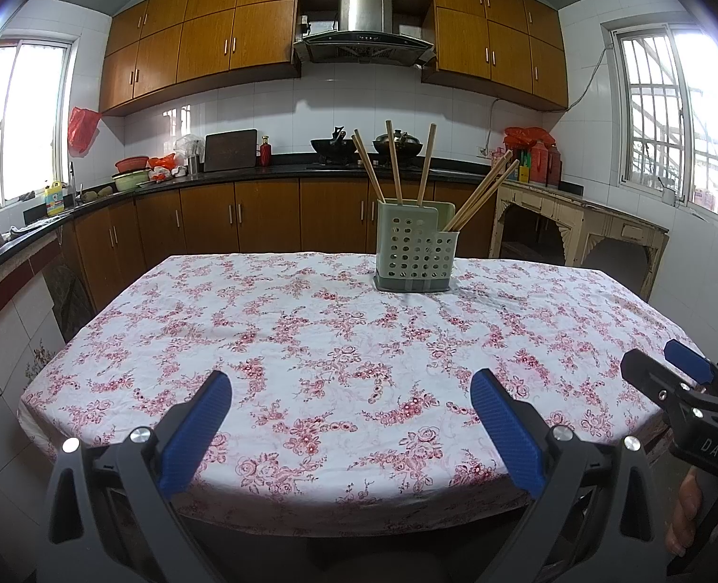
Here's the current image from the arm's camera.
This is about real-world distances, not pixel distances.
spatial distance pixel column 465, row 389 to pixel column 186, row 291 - 45.5 cm
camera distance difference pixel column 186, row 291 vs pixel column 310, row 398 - 18.1 cm
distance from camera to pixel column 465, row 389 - 27.9 cm
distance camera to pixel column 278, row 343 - 33.8 cm
